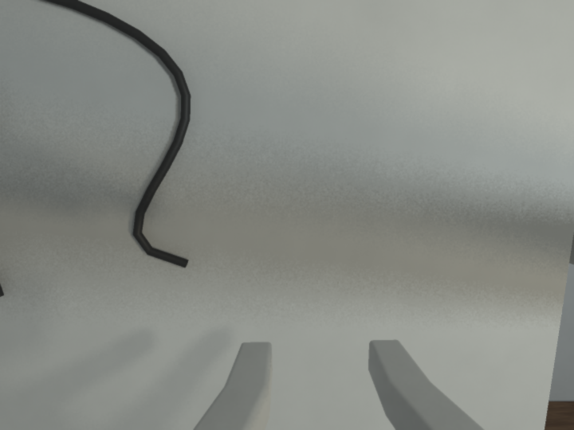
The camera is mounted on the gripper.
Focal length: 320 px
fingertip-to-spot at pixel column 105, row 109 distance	183 mm.
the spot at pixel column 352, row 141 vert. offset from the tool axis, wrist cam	Up: 69 mm.
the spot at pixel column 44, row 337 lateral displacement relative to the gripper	Left: 176 mm.
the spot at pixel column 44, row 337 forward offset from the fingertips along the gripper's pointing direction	106 mm.
